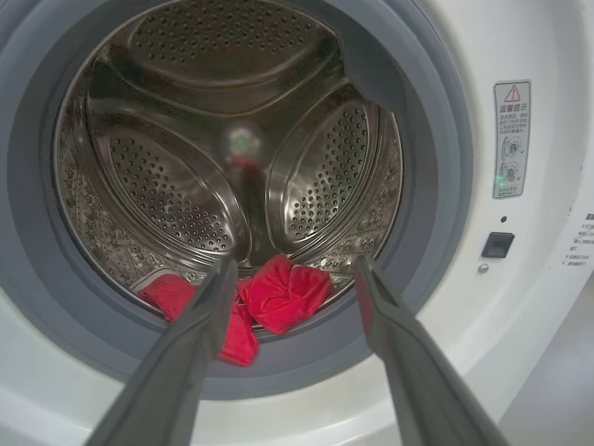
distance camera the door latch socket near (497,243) About 235 mm
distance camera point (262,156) About 517 mm
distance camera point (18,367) About 212 mm
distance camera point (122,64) About 392 mm
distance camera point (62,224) About 232 mm
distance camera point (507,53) About 173 mm
